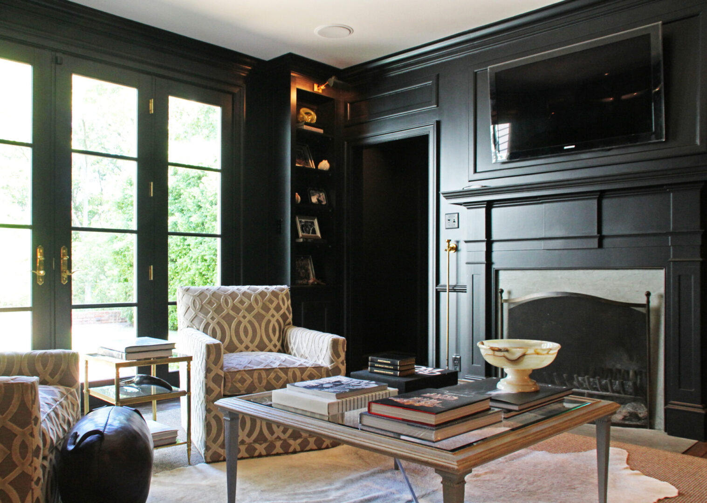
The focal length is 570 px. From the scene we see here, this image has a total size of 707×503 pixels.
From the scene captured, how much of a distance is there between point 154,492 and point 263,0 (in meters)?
2.80

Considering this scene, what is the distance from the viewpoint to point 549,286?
11.7ft

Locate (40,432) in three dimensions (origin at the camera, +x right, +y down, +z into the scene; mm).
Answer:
(-901, 523, 1652)

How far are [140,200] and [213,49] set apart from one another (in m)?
1.27

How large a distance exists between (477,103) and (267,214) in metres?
1.81

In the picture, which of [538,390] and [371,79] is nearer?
[538,390]

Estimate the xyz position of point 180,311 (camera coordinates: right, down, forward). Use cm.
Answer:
(-95, 33, 314)

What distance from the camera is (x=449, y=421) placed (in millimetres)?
1399

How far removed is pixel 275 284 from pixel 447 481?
11.0 ft

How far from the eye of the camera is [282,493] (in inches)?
86.8

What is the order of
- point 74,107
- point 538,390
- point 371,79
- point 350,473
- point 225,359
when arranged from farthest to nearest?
point 371,79, point 74,107, point 225,359, point 350,473, point 538,390

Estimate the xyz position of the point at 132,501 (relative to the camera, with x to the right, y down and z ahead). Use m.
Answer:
(-0.72, 0.82, 1.87)

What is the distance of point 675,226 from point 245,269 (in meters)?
2.89

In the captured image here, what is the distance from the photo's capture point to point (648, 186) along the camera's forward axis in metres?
3.13

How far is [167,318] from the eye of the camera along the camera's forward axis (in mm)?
3963

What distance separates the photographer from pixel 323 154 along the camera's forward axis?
479 centimetres

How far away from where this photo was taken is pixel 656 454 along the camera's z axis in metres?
2.68

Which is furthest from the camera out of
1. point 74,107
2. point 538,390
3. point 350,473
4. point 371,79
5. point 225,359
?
point 371,79

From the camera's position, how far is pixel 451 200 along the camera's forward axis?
397cm

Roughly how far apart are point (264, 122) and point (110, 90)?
1.20 metres

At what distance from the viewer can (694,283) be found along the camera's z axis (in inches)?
118

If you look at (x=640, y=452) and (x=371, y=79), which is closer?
(x=640, y=452)

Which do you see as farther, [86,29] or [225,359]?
[86,29]
